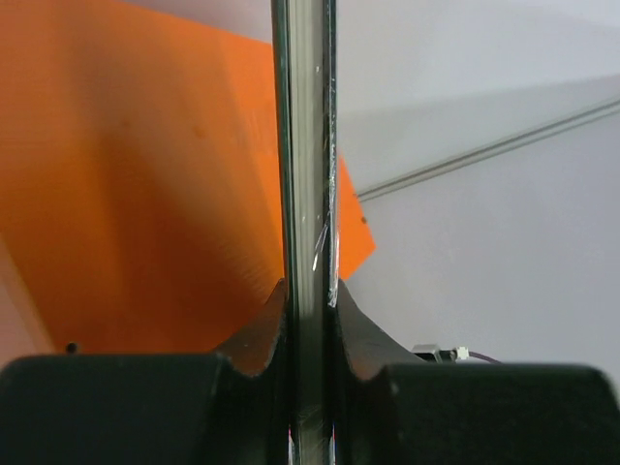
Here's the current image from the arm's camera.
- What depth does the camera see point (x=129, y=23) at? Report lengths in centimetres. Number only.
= 22.5
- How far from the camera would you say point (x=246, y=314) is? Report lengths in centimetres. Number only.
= 23.8
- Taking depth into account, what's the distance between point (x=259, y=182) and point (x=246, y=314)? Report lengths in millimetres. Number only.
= 105
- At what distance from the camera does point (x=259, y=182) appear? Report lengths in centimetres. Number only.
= 29.2
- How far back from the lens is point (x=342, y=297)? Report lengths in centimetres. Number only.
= 11.5
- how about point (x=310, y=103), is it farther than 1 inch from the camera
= yes
